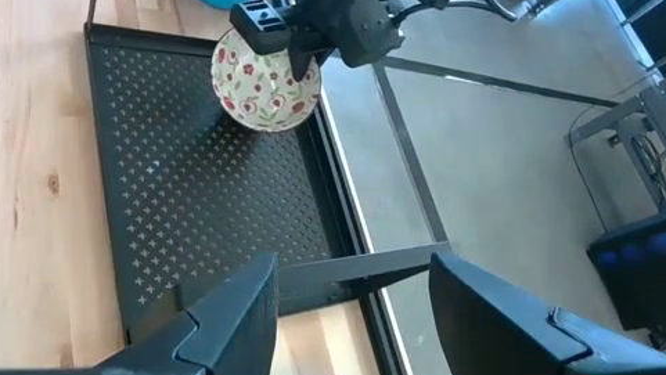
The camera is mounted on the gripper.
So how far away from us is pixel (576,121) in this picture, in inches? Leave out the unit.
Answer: 121.2
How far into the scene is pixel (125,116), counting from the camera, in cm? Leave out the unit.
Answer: 43.0
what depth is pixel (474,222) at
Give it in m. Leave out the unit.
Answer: 2.022
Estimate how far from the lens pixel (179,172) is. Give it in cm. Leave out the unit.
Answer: 43.5
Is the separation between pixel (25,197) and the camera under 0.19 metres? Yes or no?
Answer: no
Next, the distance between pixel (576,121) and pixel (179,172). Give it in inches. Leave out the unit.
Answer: 126.9
